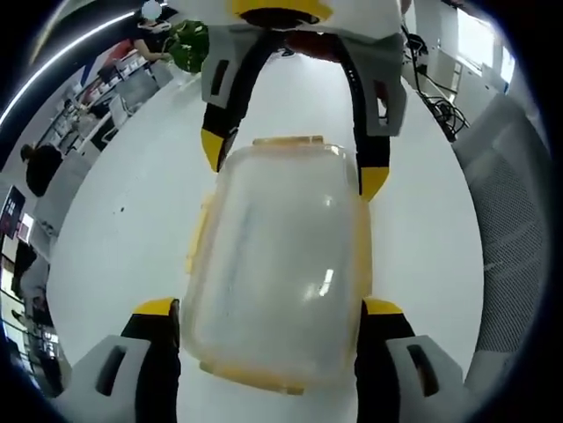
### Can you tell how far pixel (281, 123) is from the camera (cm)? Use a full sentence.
Pixel (281, 123) appears at a camera distance of 28.6 cm.

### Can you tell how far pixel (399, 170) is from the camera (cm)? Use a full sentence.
Pixel (399, 170) appears at a camera distance of 20.1 cm.

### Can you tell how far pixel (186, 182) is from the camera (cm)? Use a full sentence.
Pixel (186, 182) appears at a camera distance of 26.4 cm.

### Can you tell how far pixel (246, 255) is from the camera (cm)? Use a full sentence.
Pixel (246, 255) appears at a camera distance of 14.4 cm.

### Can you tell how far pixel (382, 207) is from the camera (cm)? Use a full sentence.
Pixel (382, 207) appears at a camera distance of 18.4 cm.

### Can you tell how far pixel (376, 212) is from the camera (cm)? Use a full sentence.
Pixel (376, 212) appears at a camera distance of 18.2 cm.

